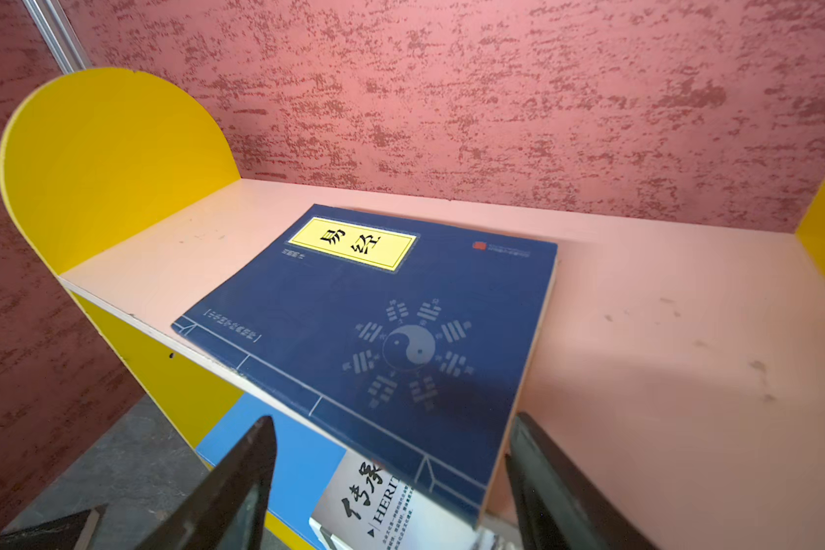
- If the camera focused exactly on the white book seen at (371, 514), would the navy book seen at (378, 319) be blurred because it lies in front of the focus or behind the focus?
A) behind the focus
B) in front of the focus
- B)
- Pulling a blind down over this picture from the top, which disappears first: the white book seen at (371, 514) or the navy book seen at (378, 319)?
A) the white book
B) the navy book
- B)
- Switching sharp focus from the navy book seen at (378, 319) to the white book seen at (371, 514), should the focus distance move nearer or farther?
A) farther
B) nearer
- A)
